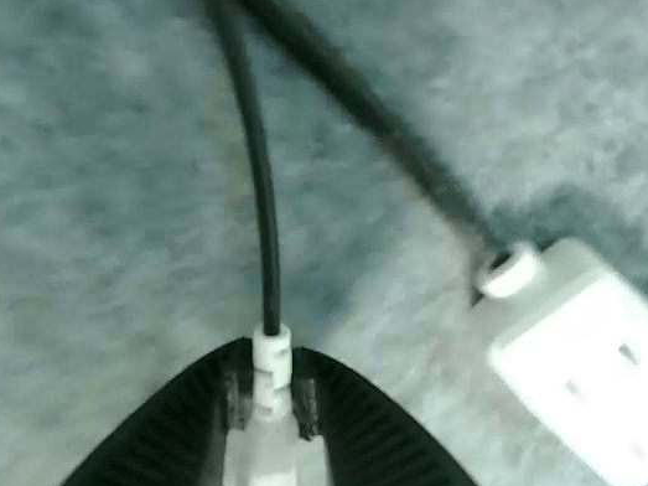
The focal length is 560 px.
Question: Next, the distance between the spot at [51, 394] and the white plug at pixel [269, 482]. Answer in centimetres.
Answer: Around 5.7cm.

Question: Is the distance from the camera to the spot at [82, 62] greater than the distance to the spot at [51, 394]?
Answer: no

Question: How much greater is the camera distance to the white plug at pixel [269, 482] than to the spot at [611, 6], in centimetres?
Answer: The white plug at pixel [269, 482] sits 2.1cm further back.

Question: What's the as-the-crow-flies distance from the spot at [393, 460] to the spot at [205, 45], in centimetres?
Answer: Straight line: 7.5cm.

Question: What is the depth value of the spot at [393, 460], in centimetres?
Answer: Estimated at 9.1cm.

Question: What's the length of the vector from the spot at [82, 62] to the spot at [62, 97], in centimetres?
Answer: It's about 0.7cm.

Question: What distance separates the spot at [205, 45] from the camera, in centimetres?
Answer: 9.3cm.

